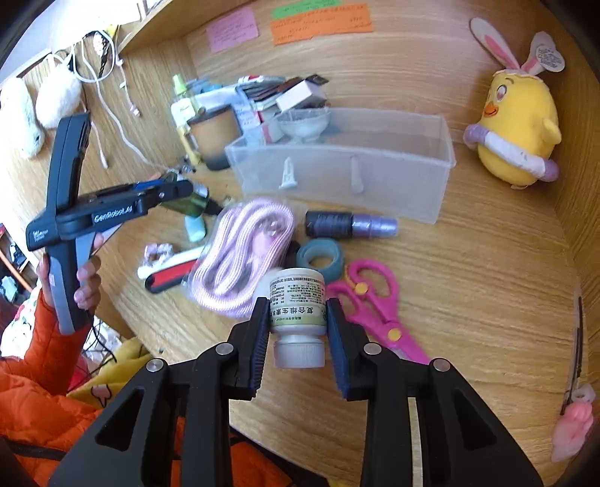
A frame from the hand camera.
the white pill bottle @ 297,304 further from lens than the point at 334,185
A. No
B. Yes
A.
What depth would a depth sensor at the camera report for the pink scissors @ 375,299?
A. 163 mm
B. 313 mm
A.
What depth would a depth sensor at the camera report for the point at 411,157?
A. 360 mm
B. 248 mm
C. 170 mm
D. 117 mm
C.
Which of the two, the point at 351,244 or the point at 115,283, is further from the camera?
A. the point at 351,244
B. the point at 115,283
B.
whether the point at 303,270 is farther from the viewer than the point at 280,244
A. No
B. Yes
A.
